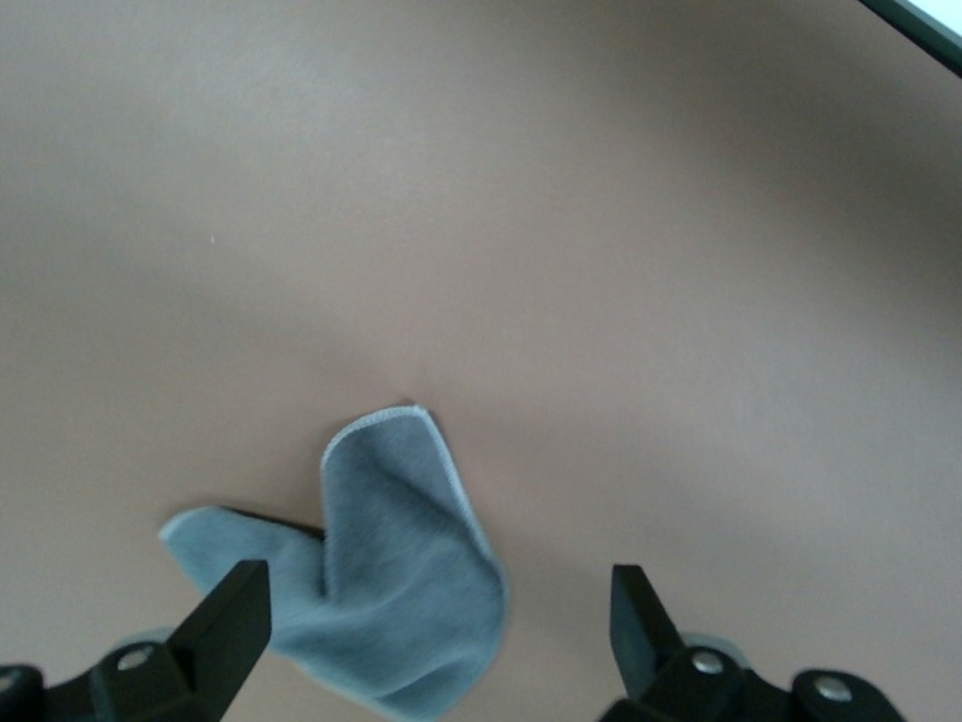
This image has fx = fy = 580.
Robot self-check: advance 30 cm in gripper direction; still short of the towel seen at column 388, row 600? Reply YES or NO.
NO
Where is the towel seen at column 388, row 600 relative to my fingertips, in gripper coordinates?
left: 4.6 cm, down: 10.5 cm, forward: 17.7 cm
